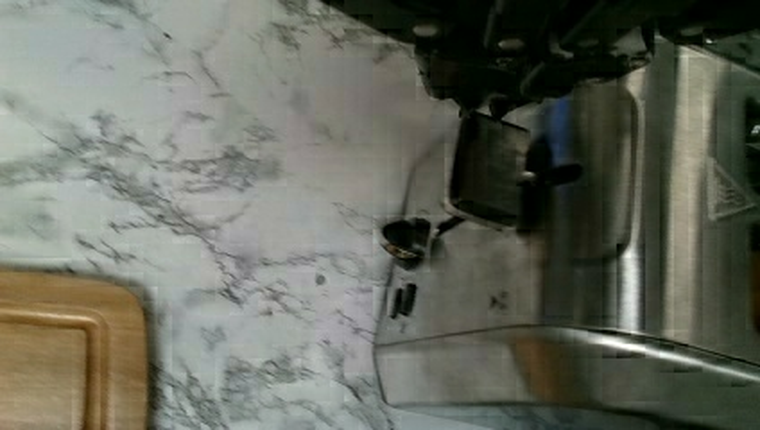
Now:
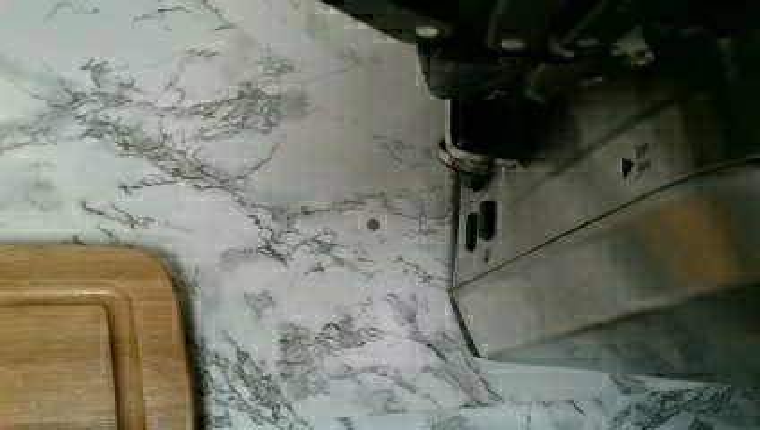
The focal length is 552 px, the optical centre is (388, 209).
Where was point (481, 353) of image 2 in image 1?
[388, 401]
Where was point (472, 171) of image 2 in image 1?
[403, 257]
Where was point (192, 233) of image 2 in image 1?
[166, 272]
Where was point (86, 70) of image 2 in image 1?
[95, 120]
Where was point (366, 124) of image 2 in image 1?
[327, 193]
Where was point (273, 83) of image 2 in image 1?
[254, 148]
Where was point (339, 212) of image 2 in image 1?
[293, 266]
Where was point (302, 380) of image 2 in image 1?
[238, 406]
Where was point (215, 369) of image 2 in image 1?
[168, 389]
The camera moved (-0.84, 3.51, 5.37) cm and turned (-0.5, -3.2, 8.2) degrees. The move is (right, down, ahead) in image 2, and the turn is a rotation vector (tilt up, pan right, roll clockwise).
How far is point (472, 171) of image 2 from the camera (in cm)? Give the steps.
In image 1: (403, 257)
Lens distortion: small
Without the rotation = (403, 257) rotated by (0.5, 3.2, -8.2) degrees = (440, 247)
Parallax in y = 247 − 171 = 76 px
Pixels from centre = 247 − 209 = 38 px
Depth = (focal length × move down − pixels from centre × move ahead) ÷ parallax = (552 × 3.51 − 38 × 5.37) ÷ 76 = (1937.52 − 204.06) ÷ 76 = 1733.46 ÷ 76 = 22.8 cm
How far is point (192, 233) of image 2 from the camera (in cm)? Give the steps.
In image 1: (166, 272)
Lens distortion: small
Without the rotation = (166, 272) rotated by (0.5, 3.2, -8.2) degrees = (212, 294)
Parallax in y = 294 − 233 = 61 px
Pixels from centre = 294 − 209 = 85 px
Depth = (focal length × move down − pixels from centre × move ahead) ÷ parallax = (552 × 3.51 − 85 × 5.37) ÷ 61 = (1937.52 − 456.45) ÷ 61 = 1481.07 ÷ 61 = 24.3 cm
